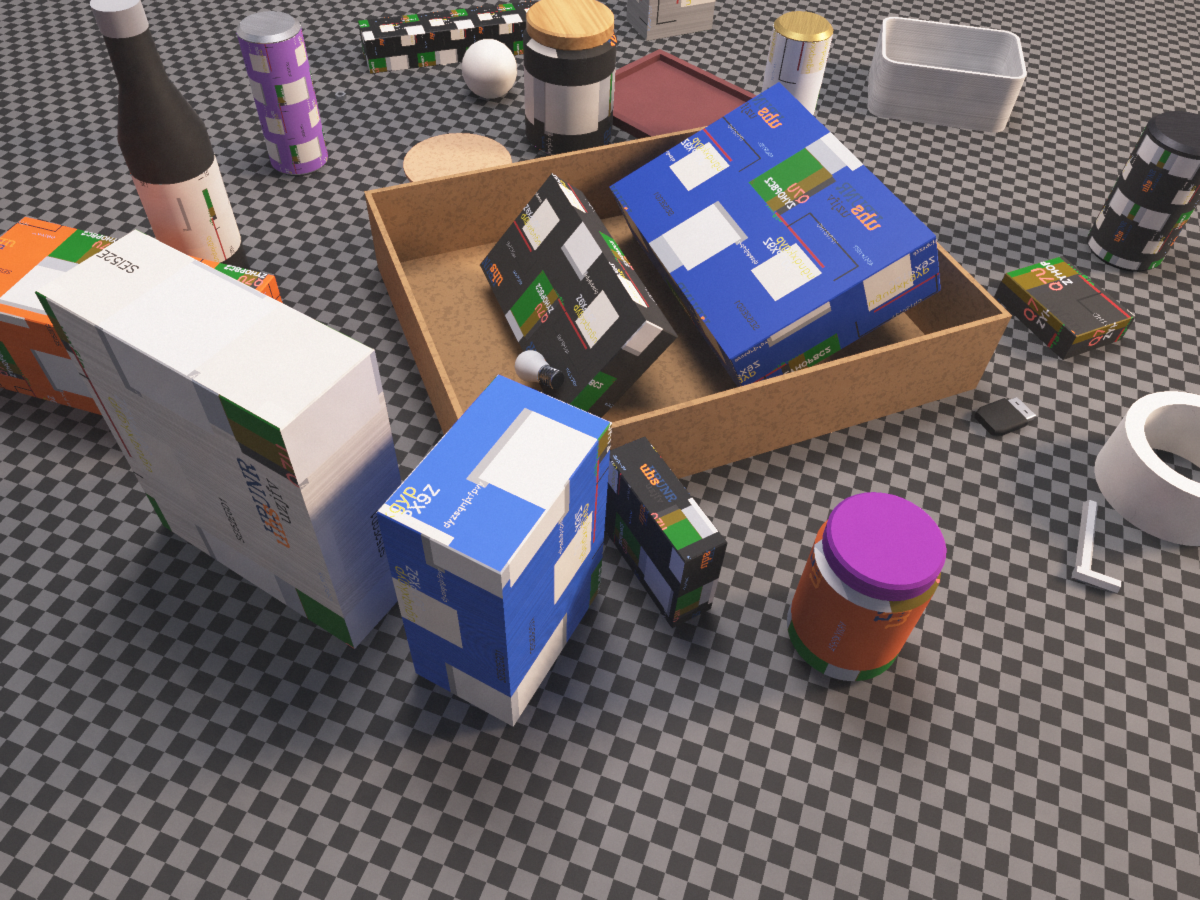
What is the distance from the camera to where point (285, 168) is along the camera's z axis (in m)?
0.861

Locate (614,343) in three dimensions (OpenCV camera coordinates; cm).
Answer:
(1.0, -7.2, 62.8)

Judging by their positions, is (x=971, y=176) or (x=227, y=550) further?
(x=971, y=176)

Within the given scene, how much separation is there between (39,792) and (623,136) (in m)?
0.743

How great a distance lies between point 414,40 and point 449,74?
4.8 cm

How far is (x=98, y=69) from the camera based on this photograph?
984mm

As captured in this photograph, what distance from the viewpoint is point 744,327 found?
658mm

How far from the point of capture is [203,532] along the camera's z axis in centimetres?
56.9

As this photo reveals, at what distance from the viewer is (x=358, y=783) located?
506 millimetres

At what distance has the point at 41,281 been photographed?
63.1 cm

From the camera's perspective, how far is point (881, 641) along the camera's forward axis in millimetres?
514

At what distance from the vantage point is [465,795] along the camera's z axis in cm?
50.4

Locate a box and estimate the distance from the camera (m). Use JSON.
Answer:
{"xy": [662, 532], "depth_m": 0.531}

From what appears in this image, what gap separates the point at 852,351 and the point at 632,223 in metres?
0.208

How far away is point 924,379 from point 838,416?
72 millimetres

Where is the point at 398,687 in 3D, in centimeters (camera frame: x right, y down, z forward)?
(-11.8, 13.9, 54.3)

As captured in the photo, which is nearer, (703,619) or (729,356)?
(703,619)

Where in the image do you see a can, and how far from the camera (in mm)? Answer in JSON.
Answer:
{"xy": [1151, 195], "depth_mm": 770}

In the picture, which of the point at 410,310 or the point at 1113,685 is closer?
the point at 1113,685
